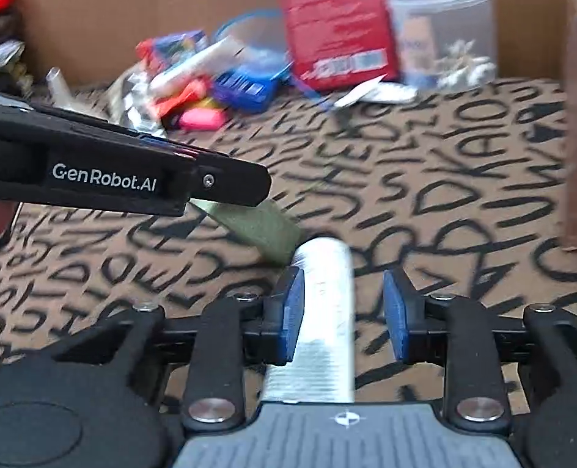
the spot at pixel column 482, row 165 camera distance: 0.27 meters
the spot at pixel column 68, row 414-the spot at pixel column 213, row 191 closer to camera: the spot at pixel column 68, row 414
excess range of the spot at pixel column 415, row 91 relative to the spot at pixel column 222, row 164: 0.21 meters
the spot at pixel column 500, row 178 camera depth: 0.25 meters
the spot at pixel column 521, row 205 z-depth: 0.23 meters
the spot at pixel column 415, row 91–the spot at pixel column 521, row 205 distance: 0.17 meters
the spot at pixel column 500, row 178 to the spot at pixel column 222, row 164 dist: 0.18 meters
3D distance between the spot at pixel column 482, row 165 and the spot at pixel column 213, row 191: 0.19 meters
